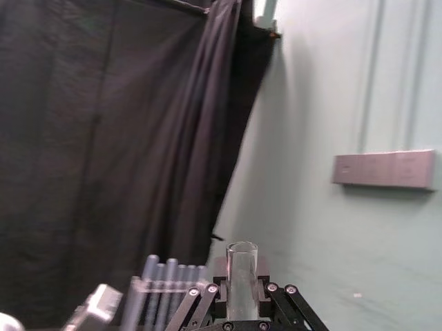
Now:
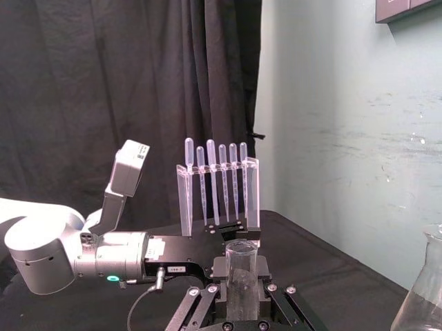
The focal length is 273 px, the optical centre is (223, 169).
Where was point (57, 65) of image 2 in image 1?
[48, 126]
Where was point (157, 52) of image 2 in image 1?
[146, 140]
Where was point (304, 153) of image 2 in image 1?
hidden
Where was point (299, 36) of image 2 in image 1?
[272, 163]
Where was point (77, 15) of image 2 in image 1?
[85, 91]
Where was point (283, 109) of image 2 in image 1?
[246, 219]
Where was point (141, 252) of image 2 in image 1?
out of view
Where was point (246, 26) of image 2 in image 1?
[230, 142]
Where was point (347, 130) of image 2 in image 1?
[298, 260]
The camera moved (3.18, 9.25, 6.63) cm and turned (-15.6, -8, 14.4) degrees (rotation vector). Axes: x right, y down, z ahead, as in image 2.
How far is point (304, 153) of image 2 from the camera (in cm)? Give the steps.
In image 1: hidden, so can't triangulate
Depth ≈ 104.2 cm
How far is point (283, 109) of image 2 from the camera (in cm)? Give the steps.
In image 1: (246, 219)
Lens distortion: small
Without the rotation = (246, 219) rotated by (15.6, 8, -14.4) degrees = (287, 133)
Parallax in y = 133 - 109 = 24 px
Pixels from centre = 133 - 169 = -36 px
Depth = (focal length * move down - pixels from centre * move ahead) / parallax = (273 * 9.25 - (-36) * 6.63) / 24 = (2525.25 - (-238.68)) / 24 = 2763.93 / 24 = 115.2 cm
